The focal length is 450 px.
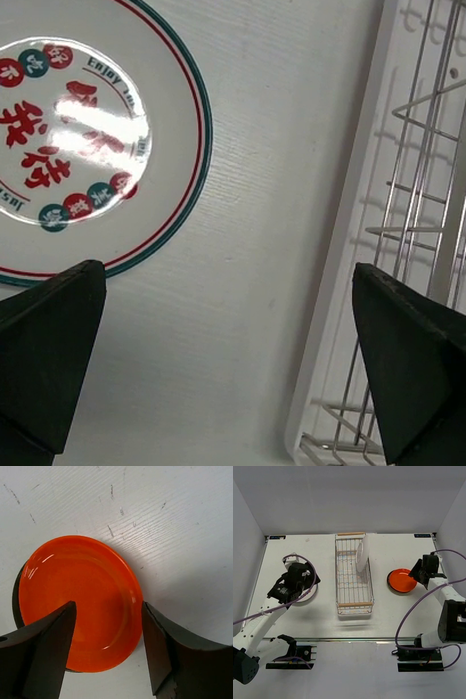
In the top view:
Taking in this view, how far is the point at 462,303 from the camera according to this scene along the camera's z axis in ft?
1.287

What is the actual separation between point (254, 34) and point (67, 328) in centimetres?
28.9

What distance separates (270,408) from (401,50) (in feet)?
1.013

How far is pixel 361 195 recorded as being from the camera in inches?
13.94

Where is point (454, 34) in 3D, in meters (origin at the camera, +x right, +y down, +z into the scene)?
(0.194, -0.173, 0.379)

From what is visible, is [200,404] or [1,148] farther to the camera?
[200,404]

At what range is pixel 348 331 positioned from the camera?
1.171ft

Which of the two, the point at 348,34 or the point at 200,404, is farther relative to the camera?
the point at 348,34

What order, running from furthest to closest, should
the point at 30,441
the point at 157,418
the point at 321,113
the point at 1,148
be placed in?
the point at 321,113 > the point at 157,418 > the point at 1,148 > the point at 30,441

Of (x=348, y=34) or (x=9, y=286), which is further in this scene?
(x=348, y=34)

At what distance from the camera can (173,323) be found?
0.326 meters

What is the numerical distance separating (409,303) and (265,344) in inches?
10.04

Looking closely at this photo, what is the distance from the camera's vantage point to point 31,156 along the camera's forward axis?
0.943 ft

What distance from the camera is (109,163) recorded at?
30.1 centimetres

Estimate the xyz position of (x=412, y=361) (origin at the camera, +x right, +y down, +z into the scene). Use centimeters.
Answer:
(3.8, 2.7, 9.5)

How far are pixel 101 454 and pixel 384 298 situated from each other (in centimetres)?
27.5

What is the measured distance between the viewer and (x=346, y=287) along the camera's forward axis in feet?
1.149

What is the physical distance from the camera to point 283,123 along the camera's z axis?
34.8cm

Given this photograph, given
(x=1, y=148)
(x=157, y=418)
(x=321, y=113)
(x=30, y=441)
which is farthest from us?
(x=321, y=113)

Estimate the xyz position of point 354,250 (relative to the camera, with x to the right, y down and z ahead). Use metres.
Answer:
(0.097, 0.013, 0.354)

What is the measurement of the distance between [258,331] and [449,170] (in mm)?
216

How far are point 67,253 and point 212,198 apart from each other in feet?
0.355

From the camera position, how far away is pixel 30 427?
3.99 inches
